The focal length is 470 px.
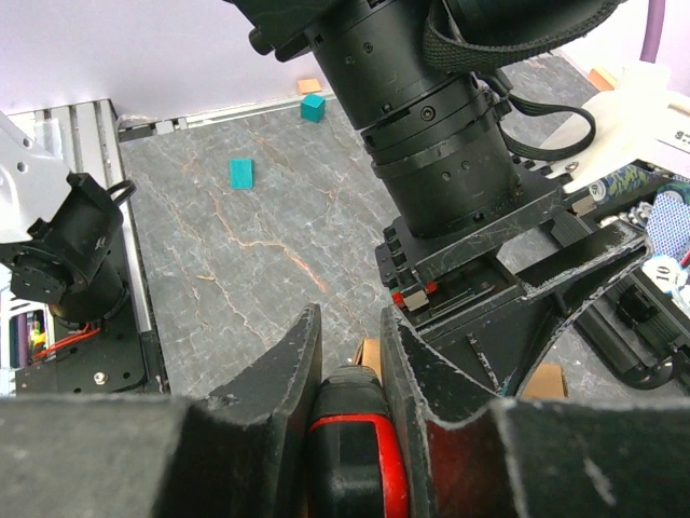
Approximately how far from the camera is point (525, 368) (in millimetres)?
206

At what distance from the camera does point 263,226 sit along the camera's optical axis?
1.728ft

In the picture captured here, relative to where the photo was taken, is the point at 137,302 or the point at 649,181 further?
the point at 649,181

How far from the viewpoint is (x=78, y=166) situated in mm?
564

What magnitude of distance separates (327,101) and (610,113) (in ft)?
1.655

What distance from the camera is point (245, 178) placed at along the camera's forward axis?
554mm

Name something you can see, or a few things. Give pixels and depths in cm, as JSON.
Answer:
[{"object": "teal block", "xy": [242, 173], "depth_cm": 55.3}]

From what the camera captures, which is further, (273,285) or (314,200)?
(314,200)

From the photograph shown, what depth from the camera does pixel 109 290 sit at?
0.426 meters

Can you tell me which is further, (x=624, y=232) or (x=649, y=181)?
(x=649, y=181)

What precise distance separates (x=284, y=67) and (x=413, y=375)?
681 millimetres

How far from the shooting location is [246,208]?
54.0 cm

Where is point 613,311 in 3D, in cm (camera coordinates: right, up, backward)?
(28.8, -5.6, -48.8)

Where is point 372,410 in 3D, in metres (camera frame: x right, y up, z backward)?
(0.006, -0.030, -0.093)

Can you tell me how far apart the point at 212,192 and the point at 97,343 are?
21.0 centimetres

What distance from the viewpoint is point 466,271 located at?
203 millimetres

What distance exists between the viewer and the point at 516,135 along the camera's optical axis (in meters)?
0.642

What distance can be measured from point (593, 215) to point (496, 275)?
372 millimetres
